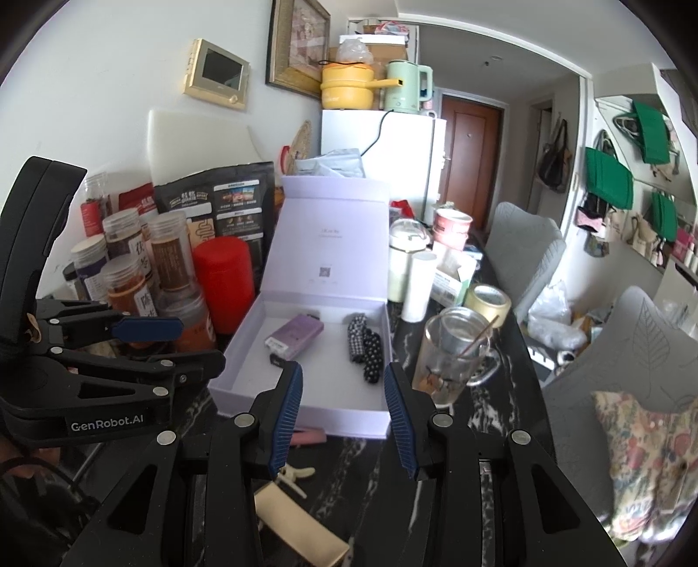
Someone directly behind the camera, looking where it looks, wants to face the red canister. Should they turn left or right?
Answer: Left
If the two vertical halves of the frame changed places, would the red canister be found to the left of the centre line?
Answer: No
